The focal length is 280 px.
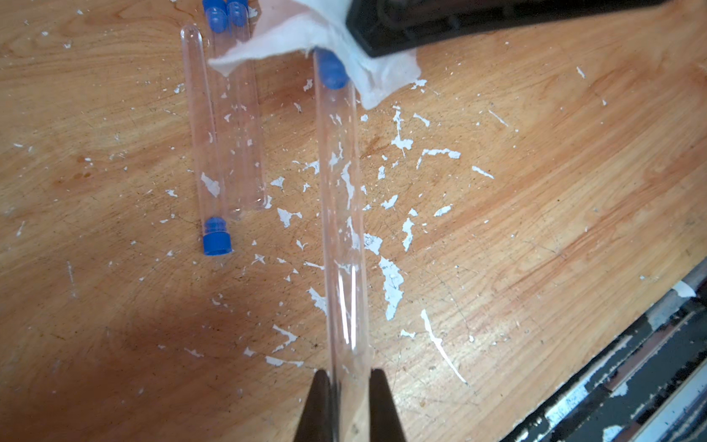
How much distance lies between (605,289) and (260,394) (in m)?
0.259

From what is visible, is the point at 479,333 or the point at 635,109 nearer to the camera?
the point at 479,333

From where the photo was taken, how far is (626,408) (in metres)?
0.199

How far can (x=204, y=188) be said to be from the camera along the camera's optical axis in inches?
7.44

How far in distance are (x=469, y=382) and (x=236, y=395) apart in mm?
147

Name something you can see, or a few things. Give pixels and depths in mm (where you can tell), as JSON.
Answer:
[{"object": "test tube", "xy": [340, 207]}, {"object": "counter", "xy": [77, 111], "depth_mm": 194}]

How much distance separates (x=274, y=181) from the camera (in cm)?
20.2

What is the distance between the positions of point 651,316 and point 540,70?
0.212 m

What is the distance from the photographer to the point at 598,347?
0.667 ft

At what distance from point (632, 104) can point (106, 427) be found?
0.463 metres

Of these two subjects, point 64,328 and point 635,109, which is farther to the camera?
point 635,109

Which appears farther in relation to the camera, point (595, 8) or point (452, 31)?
point (452, 31)

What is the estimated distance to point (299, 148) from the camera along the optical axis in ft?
0.688

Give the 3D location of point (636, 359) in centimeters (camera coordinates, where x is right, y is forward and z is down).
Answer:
(21.2, 20.9, 9.7)

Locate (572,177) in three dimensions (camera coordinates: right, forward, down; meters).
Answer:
(0.183, 0.237, -0.034)

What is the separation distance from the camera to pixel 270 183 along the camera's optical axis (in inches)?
7.90

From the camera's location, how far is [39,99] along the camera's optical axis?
0.193 m

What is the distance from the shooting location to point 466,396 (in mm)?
184
